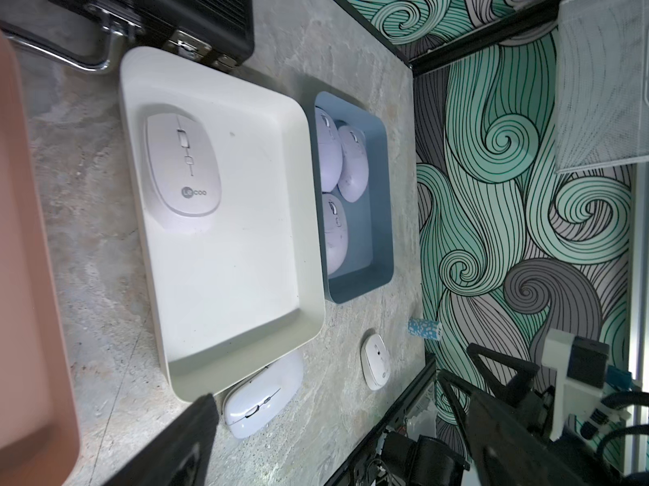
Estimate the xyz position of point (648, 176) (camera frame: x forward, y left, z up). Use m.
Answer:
(0.449, -0.575, 0.111)

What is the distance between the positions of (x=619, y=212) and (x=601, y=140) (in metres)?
0.144

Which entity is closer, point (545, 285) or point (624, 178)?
point (624, 178)

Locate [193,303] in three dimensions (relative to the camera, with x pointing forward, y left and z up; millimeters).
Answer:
(275, 127, -55)

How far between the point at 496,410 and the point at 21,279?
0.279 m

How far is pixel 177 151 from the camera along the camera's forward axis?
24.3 cm

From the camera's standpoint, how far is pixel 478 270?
0.666 meters

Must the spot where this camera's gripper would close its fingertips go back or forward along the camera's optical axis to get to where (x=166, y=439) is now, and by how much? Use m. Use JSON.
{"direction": "back", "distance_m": 0.020}

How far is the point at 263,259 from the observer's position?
0.333 m

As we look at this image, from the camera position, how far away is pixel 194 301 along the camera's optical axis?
276 mm

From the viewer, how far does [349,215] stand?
0.461m

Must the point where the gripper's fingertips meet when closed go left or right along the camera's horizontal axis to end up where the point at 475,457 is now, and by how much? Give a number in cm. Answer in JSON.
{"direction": "right", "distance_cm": 4.2}

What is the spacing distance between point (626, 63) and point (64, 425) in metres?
0.818

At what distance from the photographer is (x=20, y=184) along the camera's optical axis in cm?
18.3

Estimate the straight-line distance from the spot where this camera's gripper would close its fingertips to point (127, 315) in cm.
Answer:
22.3

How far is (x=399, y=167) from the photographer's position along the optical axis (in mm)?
607

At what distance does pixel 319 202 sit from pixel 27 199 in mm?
248

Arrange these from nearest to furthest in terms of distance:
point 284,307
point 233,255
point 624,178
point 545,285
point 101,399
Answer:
point 101,399
point 233,255
point 284,307
point 624,178
point 545,285

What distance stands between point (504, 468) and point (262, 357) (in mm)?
273

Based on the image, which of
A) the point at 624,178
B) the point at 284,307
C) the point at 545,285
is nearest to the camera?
the point at 284,307

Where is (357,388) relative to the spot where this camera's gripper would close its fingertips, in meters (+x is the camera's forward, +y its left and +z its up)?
(0.382, -0.053, -0.189)

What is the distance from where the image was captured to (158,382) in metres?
0.254

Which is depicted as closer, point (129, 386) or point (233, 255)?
point (129, 386)

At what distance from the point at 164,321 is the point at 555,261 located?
0.719 metres

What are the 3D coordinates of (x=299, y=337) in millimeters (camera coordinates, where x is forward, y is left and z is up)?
(340, 31, -110)

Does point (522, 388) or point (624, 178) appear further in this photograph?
point (624, 178)

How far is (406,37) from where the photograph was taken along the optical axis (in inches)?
24.05
